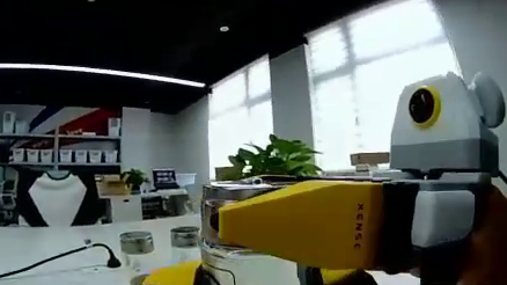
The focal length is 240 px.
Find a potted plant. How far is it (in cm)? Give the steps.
Position in the image: (284, 156)
Endpoints: (229, 158), (315, 153)
Size in the image = √((315 - 229)² + (158 - 153)²) = 86 px
Actual size ≈ 37.2 cm
Distance = focal length · actual size / size in the image = 240 · 37.2 / 86 = 103.8 cm
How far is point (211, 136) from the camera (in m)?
4.557
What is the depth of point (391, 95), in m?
2.107
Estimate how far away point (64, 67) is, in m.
2.525
